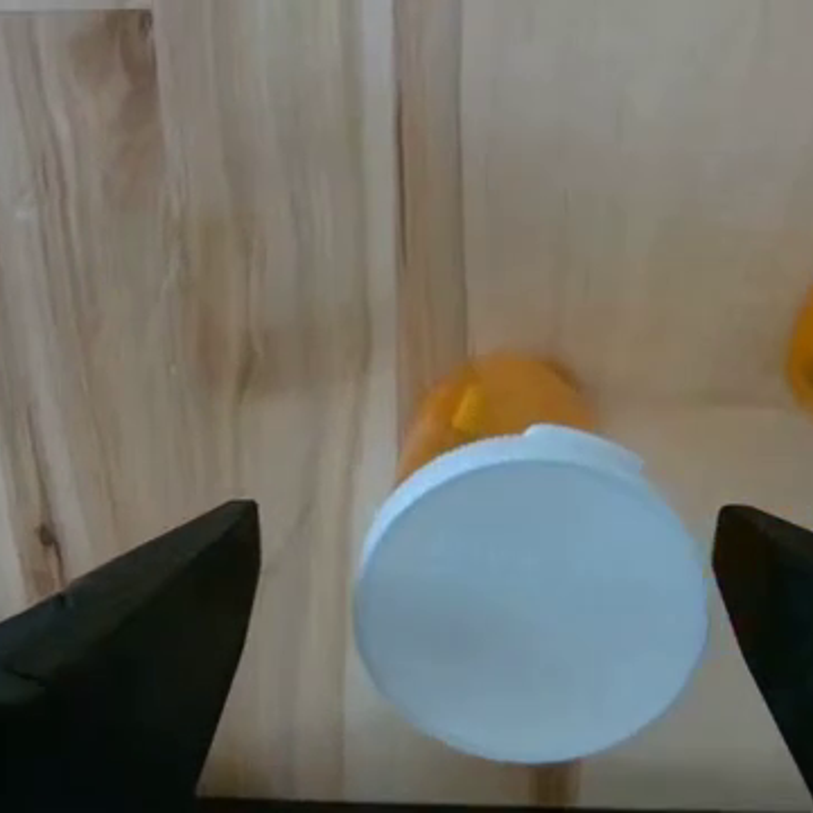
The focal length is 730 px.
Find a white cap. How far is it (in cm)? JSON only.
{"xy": [534, 577], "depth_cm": 8.4}
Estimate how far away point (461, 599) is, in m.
0.09
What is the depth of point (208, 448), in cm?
15.6
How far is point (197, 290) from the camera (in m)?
0.15
